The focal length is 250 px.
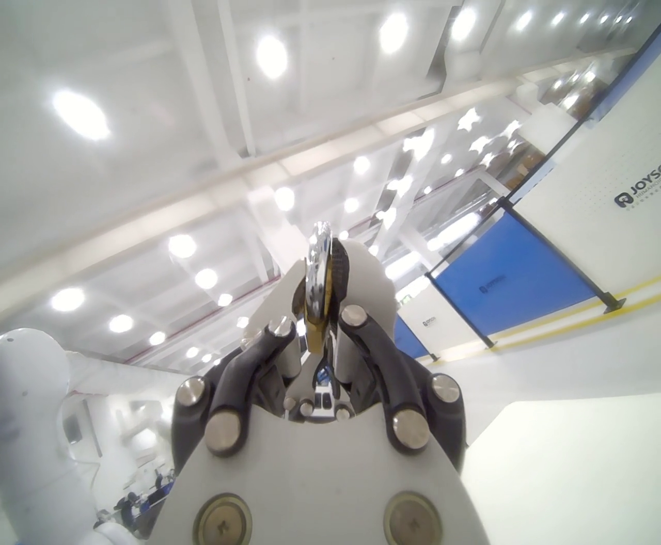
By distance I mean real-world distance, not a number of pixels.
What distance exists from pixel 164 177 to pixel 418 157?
430.7 centimetres

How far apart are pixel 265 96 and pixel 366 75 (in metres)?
1.63

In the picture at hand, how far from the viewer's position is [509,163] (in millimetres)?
6183

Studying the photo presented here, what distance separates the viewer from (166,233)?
119.77 inches

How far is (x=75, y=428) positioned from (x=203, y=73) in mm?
6475

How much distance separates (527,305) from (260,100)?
154.89 inches

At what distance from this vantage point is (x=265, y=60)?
114.08 inches

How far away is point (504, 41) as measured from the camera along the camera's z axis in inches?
164.29

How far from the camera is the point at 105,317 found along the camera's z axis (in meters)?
4.00

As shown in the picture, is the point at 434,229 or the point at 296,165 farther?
the point at 434,229

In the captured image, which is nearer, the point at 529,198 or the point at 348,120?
the point at 529,198

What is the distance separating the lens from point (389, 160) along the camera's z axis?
15.724ft

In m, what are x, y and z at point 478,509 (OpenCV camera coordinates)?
(0.236, 0.391, 0.364)

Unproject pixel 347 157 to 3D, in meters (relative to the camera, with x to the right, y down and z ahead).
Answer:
(0.260, -1.631, 3.788)

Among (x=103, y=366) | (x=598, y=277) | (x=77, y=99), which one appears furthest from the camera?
(x=103, y=366)

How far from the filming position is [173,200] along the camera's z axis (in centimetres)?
320.7

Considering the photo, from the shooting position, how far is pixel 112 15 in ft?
6.27

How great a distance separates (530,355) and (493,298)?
69.8 centimetres

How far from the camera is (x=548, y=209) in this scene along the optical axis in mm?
1816

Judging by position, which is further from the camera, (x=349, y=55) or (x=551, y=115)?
(x=551, y=115)

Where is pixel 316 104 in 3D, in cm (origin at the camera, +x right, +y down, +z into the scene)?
(-20.2, -236.8, 363.2)

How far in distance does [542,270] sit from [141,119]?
14.188 ft

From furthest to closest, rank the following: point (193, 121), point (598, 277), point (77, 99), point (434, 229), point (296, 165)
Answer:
point (434, 229)
point (296, 165)
point (193, 121)
point (77, 99)
point (598, 277)
